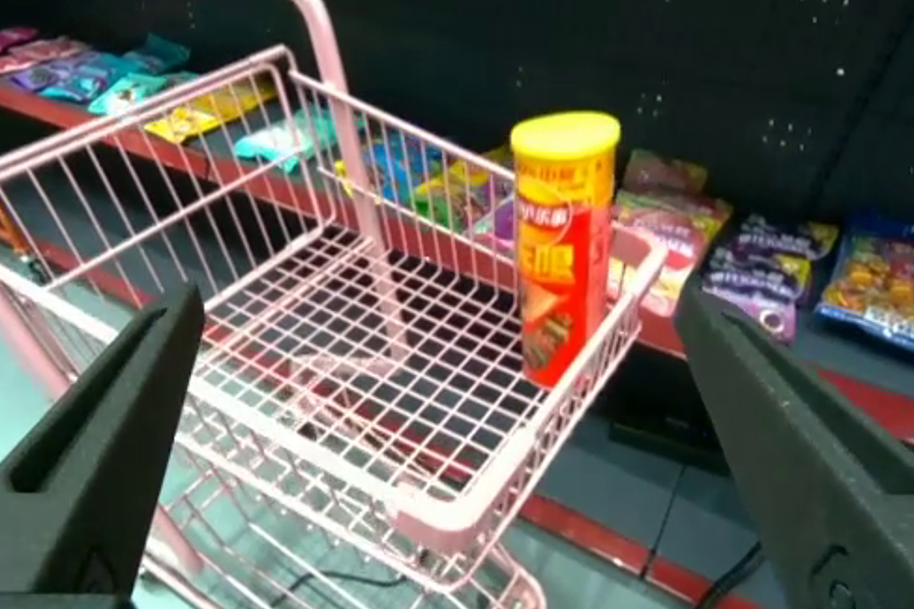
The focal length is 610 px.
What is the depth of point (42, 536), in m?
0.071
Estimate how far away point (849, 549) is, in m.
0.078
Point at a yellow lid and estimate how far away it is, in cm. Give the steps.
Position in the image: (572, 135)
Edges: (512, 135), (619, 135)
Apparent size = 619 - 512 = 107 px
Physical size ~ 6.7 cm
Distance = focal length * physical size / apparent size = 610 * 6.7 / 107 = 38.2 cm
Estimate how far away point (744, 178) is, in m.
0.860
